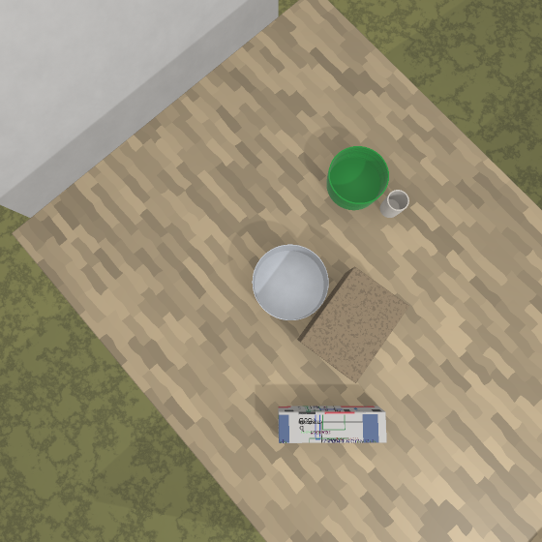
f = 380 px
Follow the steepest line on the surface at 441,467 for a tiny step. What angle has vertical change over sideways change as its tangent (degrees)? 0
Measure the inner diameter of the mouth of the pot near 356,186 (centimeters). 10
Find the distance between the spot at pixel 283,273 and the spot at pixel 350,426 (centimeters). 27
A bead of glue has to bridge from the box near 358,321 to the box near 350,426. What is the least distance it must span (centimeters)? 5
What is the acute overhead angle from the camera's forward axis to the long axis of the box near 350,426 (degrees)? 89
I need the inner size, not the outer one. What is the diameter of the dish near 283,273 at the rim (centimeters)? 12
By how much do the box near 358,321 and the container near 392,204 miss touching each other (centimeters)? 12
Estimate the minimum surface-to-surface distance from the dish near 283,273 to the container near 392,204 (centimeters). 15
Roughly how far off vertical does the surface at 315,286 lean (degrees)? 90
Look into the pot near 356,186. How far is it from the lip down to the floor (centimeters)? 4
